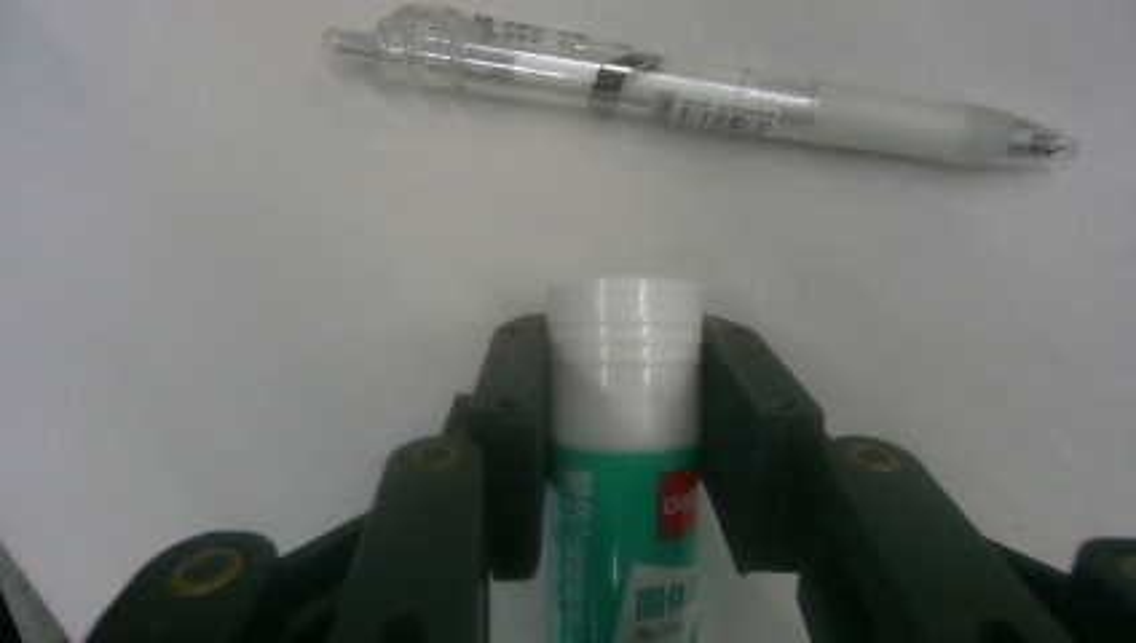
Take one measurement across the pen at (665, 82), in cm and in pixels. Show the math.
Actual size ≈ 15.4 cm
Endpoints: (328, 29), (1075, 147)
Apparent size = √((1075 - 328)² + (147 - 29)²) = 756 px
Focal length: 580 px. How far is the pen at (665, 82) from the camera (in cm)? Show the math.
Distance from the camera = focal length × actual size / apparent size = 580 × 15.4 / 756 = 11.8 cm
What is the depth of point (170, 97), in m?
0.120
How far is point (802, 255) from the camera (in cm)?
12.1
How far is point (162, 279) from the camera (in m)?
0.117
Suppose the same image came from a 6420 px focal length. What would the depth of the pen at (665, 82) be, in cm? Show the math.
Distance from the camera = focal length × actual size / apparent size = 6420 × 15.4 / 756 = 130.8 cm
